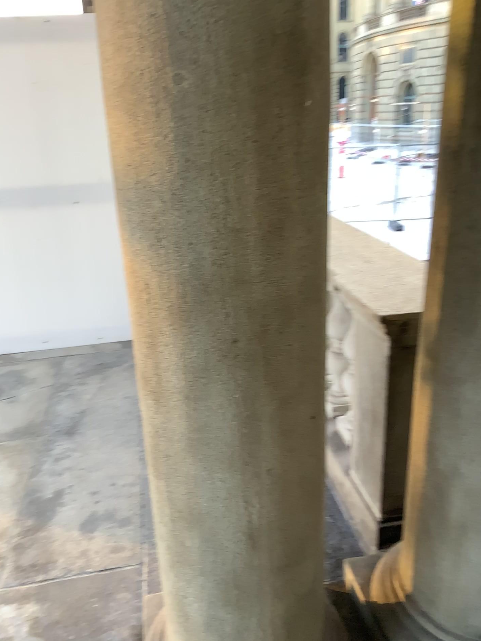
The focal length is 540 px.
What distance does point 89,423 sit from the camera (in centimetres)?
289

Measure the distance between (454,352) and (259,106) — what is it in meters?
0.70

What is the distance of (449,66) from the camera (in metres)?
1.04

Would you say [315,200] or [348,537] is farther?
[348,537]

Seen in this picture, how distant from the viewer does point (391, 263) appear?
188 cm

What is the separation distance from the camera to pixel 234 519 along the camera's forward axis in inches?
43.2

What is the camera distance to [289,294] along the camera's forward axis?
954 millimetres

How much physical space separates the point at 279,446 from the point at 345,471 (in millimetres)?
1179

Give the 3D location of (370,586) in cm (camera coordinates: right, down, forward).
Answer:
(40, 80, 165)

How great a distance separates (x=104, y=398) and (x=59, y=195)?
1385 millimetres

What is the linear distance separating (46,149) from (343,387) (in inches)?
95.4

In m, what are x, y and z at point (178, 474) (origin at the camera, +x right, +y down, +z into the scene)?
(-0.13, 0.31, 1.09)

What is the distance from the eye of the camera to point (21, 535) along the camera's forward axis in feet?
7.06

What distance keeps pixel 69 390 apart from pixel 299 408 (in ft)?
8.12

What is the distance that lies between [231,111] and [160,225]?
0.22 m

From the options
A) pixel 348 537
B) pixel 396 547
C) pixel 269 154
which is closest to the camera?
pixel 269 154

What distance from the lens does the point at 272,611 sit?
3.97 feet

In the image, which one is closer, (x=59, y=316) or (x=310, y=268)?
(x=310, y=268)

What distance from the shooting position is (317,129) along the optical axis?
2.98 ft

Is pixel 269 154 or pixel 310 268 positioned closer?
pixel 269 154

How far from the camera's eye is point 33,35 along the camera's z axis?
315 centimetres

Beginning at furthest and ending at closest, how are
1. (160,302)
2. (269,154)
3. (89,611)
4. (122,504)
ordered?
(122,504) > (89,611) > (160,302) > (269,154)

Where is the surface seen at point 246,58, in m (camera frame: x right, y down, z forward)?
(0.01, -0.39, 0.79)
